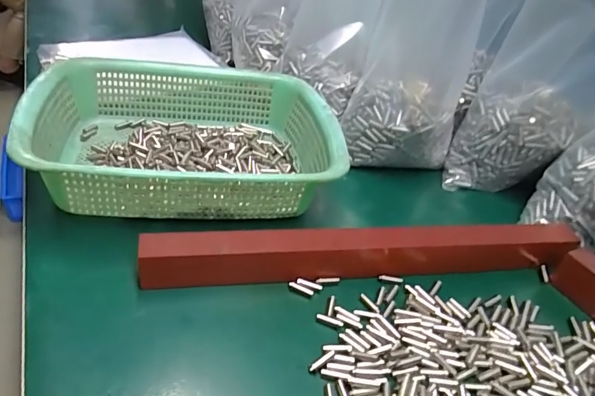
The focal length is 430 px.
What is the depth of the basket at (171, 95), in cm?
44.2
